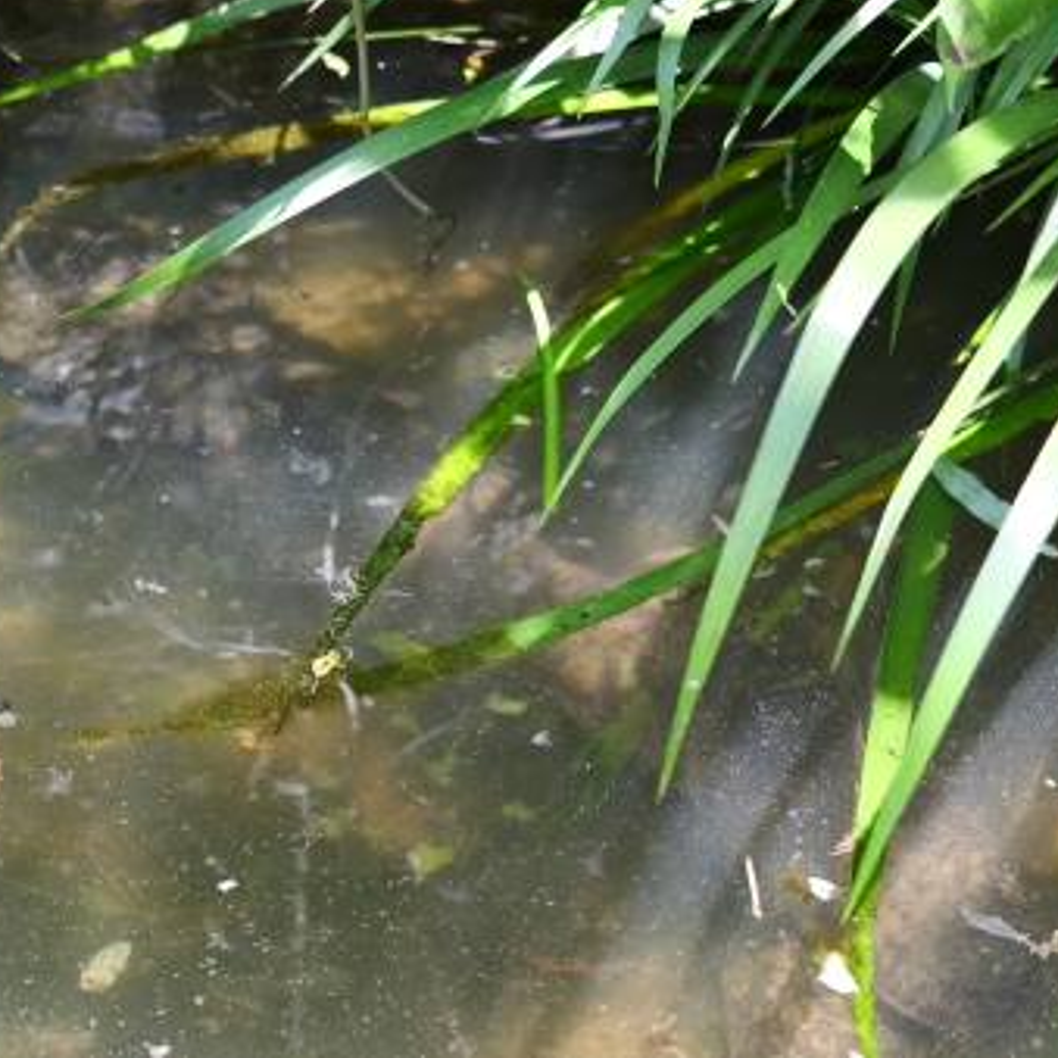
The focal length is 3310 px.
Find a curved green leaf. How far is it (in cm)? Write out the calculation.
Position in the image: (834, 347)
Opposite edges: (660, 791), (1047, 92)
Span in the image = √((1047 − 660)² + (791 − 92)²) = 799 px
Physical span ≈ 21.4 cm
Distance from the camera = focal length × physical span ÷ span in the image = 3310 × 21.4 ÷ 799 = 88.7 cm
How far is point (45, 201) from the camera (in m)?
1.25
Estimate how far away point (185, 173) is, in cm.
126.3
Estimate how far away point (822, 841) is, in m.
0.96
